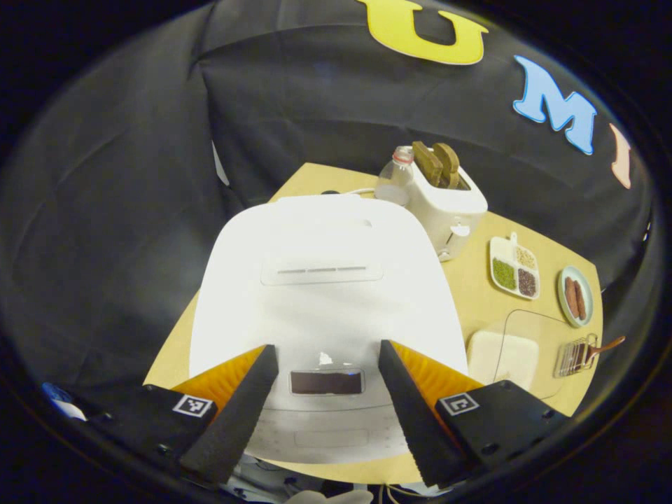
Find a white rice cooker. Give the pixel, then the depth in millimetres.
(326, 294), 195 millimetres
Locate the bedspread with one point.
This photo doesn't show any bedspread.
